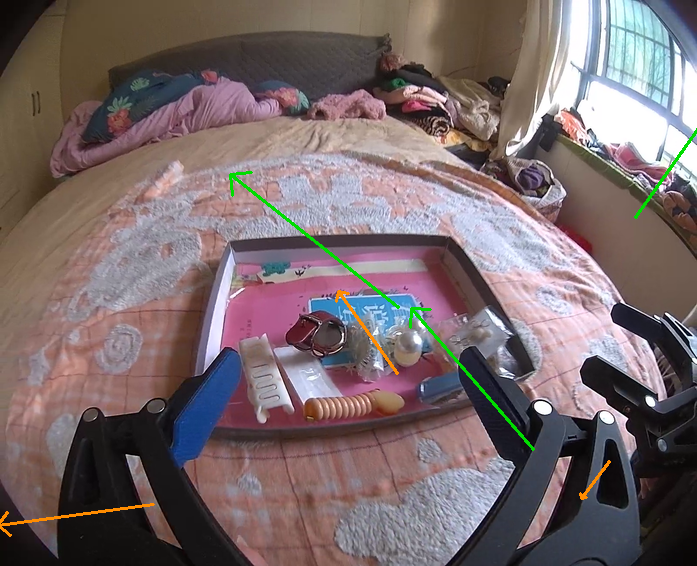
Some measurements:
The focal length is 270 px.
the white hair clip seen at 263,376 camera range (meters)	0.185
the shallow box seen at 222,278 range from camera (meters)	0.274
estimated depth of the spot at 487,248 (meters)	0.411
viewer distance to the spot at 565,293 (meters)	0.339
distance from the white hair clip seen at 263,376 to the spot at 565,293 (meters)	0.455
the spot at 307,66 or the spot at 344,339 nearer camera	spot at 344,339
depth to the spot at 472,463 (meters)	0.172
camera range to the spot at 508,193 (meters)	0.598
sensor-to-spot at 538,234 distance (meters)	0.467
